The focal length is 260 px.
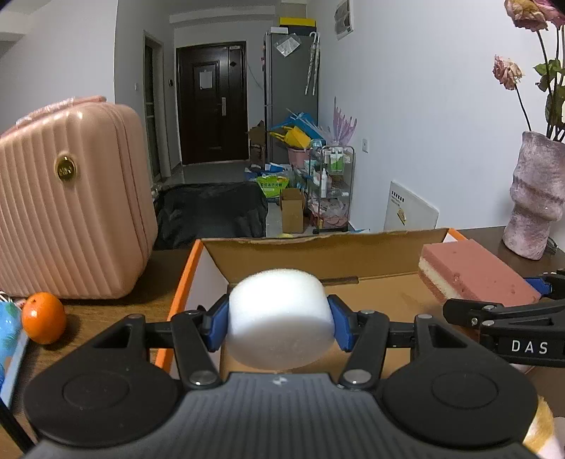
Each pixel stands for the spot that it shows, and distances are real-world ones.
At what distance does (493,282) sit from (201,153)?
183.95 inches

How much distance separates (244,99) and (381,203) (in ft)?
11.361

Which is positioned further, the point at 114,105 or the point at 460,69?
the point at 460,69

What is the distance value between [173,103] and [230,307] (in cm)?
451.0

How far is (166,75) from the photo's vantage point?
10.266 feet

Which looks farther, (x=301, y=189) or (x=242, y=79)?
(x=242, y=79)

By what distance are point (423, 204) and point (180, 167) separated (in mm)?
4066

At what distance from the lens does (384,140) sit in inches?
53.49

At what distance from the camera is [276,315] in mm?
113

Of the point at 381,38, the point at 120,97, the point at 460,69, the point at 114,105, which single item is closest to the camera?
the point at 114,105

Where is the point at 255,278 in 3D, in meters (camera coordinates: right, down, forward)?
(-0.013, 0.022, 0.132)

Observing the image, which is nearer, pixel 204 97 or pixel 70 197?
pixel 70 197

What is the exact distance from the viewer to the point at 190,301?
0.209 metres

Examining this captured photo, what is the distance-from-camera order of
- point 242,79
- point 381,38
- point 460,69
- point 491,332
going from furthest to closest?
1. point 242,79
2. point 381,38
3. point 460,69
4. point 491,332

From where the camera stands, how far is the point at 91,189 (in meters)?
0.206

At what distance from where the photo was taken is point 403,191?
47.40 inches

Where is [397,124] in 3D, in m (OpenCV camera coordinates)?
(0.603, -0.575, 1.190)

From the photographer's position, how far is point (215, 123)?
409.1cm

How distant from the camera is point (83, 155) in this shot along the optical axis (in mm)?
189

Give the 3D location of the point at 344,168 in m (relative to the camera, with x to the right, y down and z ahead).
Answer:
(0.454, -0.481, 1.817)

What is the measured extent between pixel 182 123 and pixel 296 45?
2.563 meters

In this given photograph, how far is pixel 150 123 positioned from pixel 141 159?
343.3cm

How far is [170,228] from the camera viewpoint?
105.5 cm
